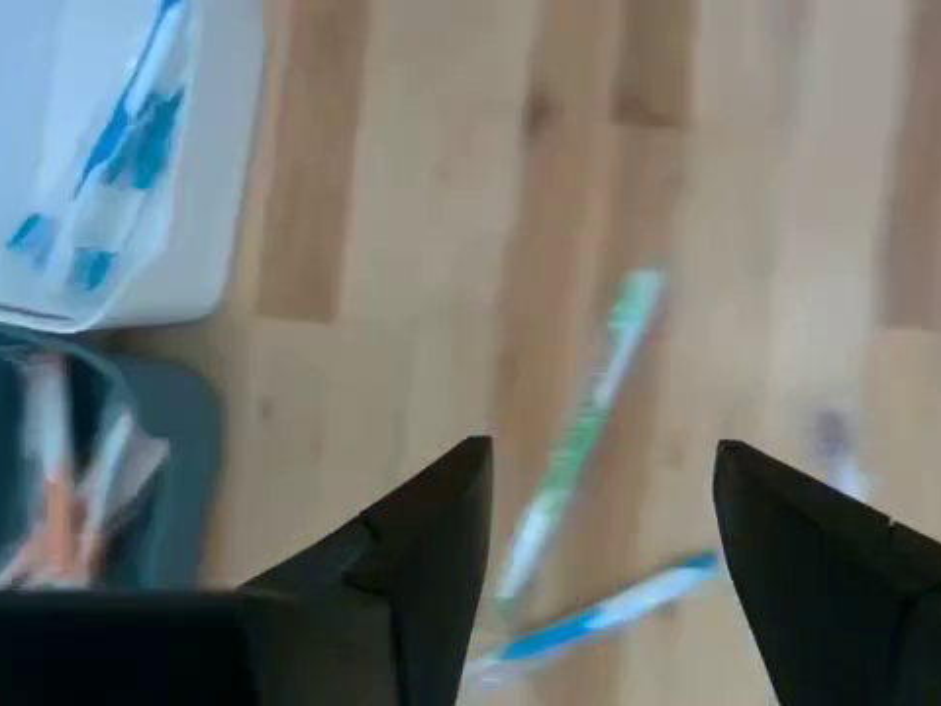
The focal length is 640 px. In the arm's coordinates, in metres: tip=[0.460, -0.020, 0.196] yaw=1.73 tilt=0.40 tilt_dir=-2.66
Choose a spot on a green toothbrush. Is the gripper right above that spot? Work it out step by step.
Green toothbrush: pixel (585, 424)
Going straight down, the gripper lands at: (622, 404)
Error right in the picture ≈ -0.019 m
Error up in the picture ≈ -0.009 m
Picture right, in the arm's axes = (cos(yaw), sin(yaw)) = (cos(1.73), sin(1.73)) = (-0.159, 0.987)
Picture up, in the arm's axes = (-sin(yaw), cos(yaw)) = (-0.987, -0.159)
Move = error right * picture right + error up * picture up = -0.019 * (-0.159, 0.987) + (-0.009) * (-0.987, -0.159) = (0.012, -0.017) m
Target = tip + move = (0.460, -0.020) + (0.012, -0.017) = (0.472, -0.037) m
Length of the move = sqrt(0.012^2 + (-0.017)^2) = 0.021 m
Lined up (within 0.02 m)? 0.021 >= 0.02, so no
